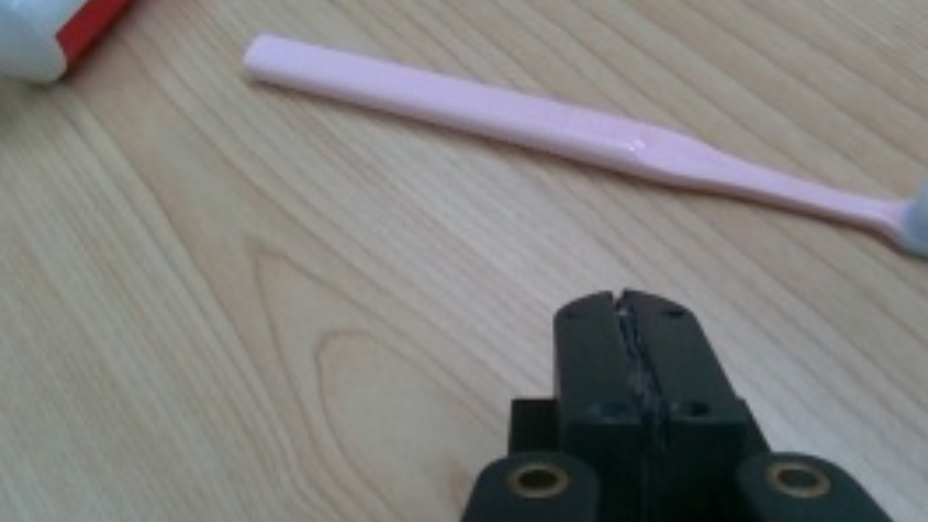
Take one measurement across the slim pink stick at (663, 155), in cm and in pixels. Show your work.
Actual span: about 15.8 cm
Edge pixels: (251, 50), (902, 217)
Apparent span = sqrt((902 - 251)^2 + (217 - 50)^2) = 672 px
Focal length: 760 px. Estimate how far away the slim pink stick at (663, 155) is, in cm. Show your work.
Depth = focal length * actual span / apparent span = 760 * 15.8 / 672 = 17.9 cm
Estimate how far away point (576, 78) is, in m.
0.187
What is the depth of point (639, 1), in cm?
19.7
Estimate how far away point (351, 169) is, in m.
0.179
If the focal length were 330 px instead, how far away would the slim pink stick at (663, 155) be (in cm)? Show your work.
Depth = focal length * actual span / apparent span = 330 * 15.8 / 672 = 7.8 cm
